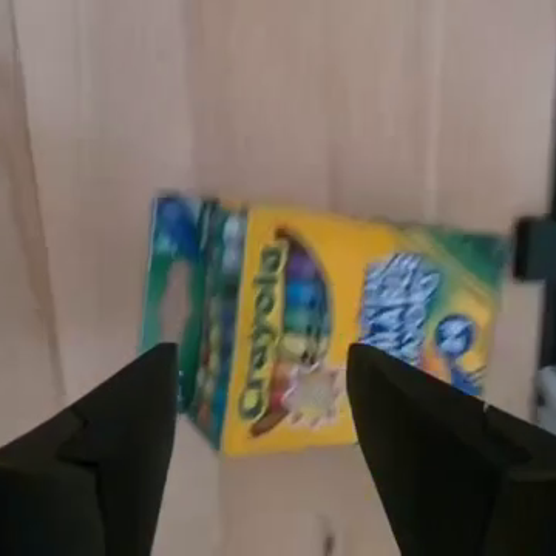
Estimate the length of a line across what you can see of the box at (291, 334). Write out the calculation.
True span ≈ 11.8 cm
Endpoints: (144, 318), (488, 357)
Span in pixels = √((488 − 144)² + (357 − 318)²) = 346 px
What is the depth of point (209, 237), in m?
0.146
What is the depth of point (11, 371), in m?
0.142
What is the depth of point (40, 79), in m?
0.131
